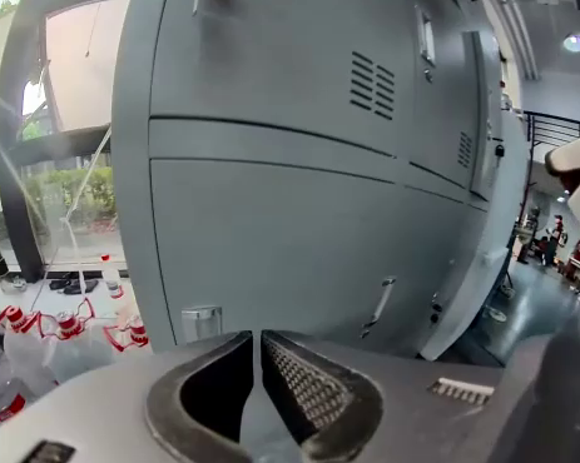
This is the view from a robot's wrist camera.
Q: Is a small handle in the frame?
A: Yes
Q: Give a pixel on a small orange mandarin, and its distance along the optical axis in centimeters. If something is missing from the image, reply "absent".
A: absent
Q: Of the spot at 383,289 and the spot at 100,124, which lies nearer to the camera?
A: The spot at 383,289
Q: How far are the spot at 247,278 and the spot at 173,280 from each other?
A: About 7.2 cm
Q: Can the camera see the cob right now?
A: No
